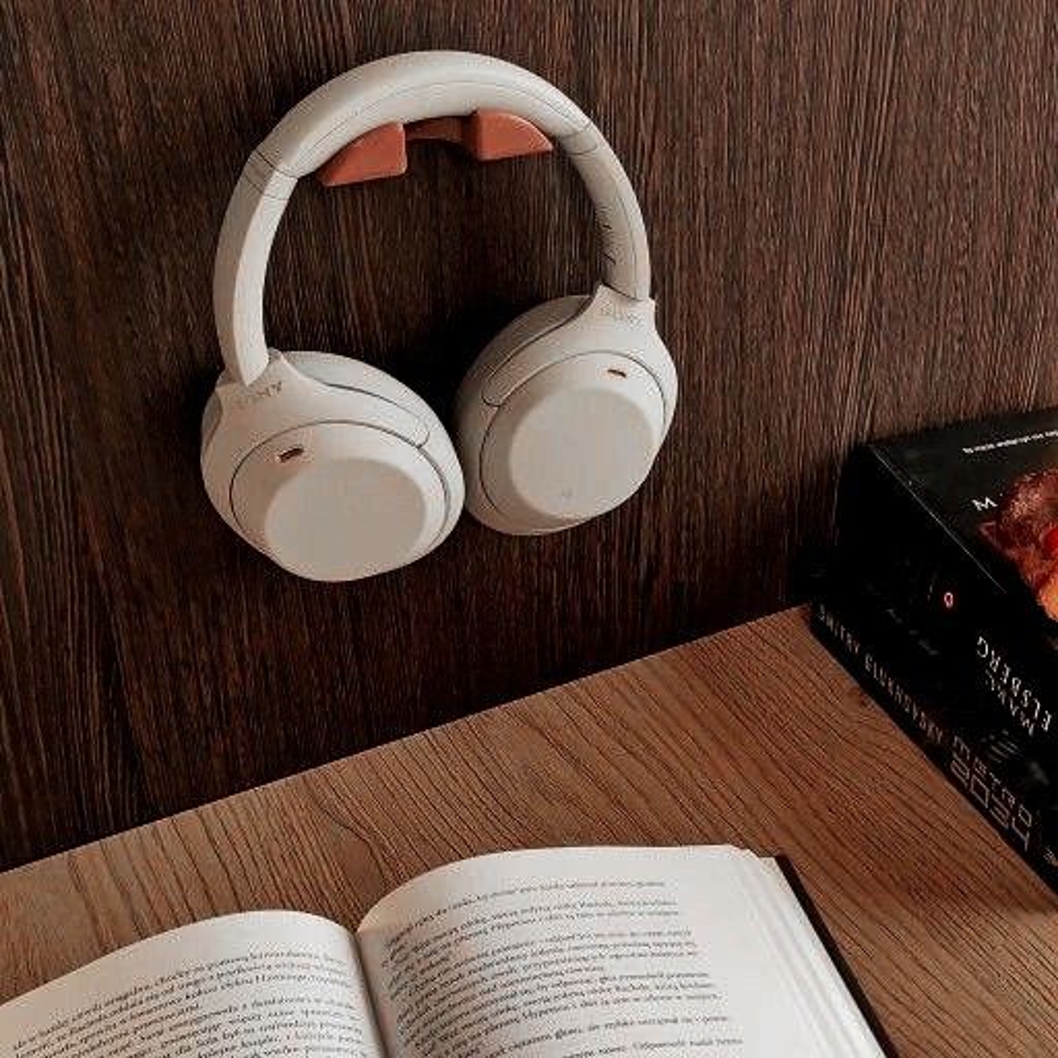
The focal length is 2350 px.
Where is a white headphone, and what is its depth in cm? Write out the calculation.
Position in the image: (377, 432)
Endpoints: (356, 577), (525, 73)
Size in pixels = sqrt((525 - 356)^2 + (577 - 73)^2) = 532 px
Actual size ≈ 20.2 cm
Depth = focal length * actual size / size in pixels = 2350 * 20.2 / 532 = 89.2 cm
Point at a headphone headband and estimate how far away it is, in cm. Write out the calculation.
Position in the image: (387, 106)
Endpoints: (226, 218), (594, 127)
Size in pixels = sqrt((594 - 226)^2 + (218 - 127)^2) = 379 px
Actual size ≈ 13.5 cm
Depth = focal length * actual size / size in pixels = 2350 * 13.5 / 379 = 83.7 cm
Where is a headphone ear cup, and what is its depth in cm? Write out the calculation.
Position in the image: (331, 468)
Endpoints: (211, 424), (457, 515)
Size in pixels = sqrt((457 - 211)^2 + (515 - 424)^2) = 262 px
Actual size ≈ 9.8 cm
Depth = focal length * actual size / size in pixels = 2350 * 9.8 / 262 = 87.9 cm
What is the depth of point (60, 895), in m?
0.96
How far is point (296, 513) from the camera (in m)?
0.88
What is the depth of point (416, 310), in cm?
92.0
